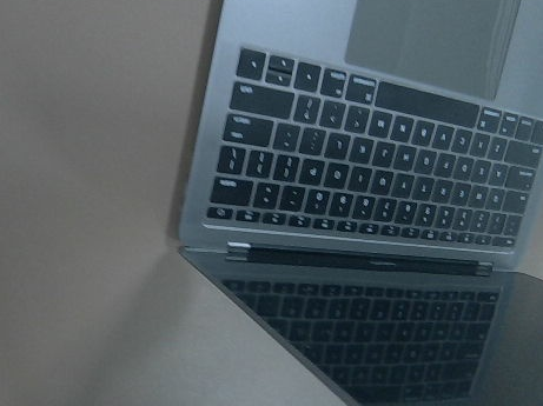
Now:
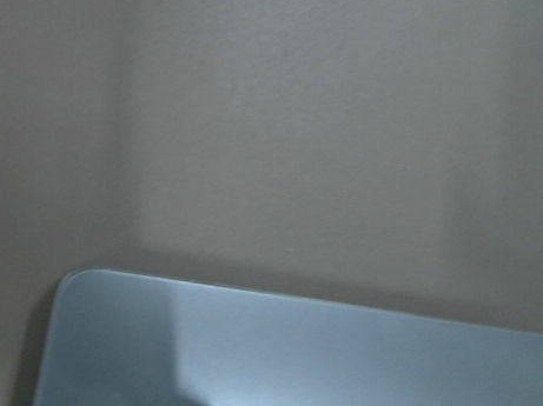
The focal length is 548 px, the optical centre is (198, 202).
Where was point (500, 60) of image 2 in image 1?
out of view
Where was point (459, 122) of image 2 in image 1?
out of view
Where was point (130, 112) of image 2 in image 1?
out of view
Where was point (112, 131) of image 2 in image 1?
out of view
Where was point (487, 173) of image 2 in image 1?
out of view
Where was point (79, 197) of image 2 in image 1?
out of view
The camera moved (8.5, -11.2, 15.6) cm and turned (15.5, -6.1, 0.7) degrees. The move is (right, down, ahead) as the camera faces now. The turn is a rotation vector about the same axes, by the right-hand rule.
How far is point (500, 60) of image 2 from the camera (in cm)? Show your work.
Same point in image 1: out of view, so can't triangulate
Depth: about 21.1 cm
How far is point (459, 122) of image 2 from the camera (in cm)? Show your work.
Same point in image 1: out of view, so can't triangulate
Depth: about 20.5 cm
